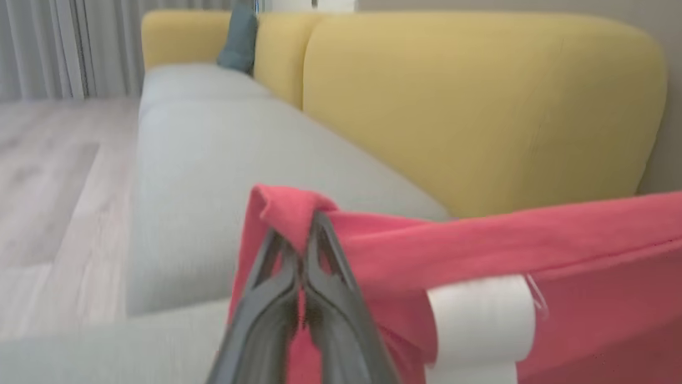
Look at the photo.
[request] Kindly provide the distance between the seat located at (199, 187) and the yellow backrest located at (482, 103). Report lengths in centimetres.
[reply] 53.4 cm
[request] Guess how far the spot at (639, 145) is from the lens. Report lengths in centimetres.
[reply] 75.3 cm
[request] Give me the range from the camera to the spot at (110, 108). Report lengths in centimetres.
[reply] 283.7 cm
[request] In the actual world, the spot at (176, 111) is how far from the spot at (499, 7)? Report lengths in centimetres.
[reply] 99.8 cm
[request] Give me the range from the camera to the spot at (510, 181). Report lengths in centimetres.
[reply] 72.0 cm
[request] Estimate how far from the lens the seat located at (199, 187) is. Report lengths in centimetres.
[reply] 73.3 cm
[request] I need to know which is nearer the camera, the yellow backrest located at (482, 103) or the spot at (176, 111).
[reply] the yellow backrest located at (482, 103)
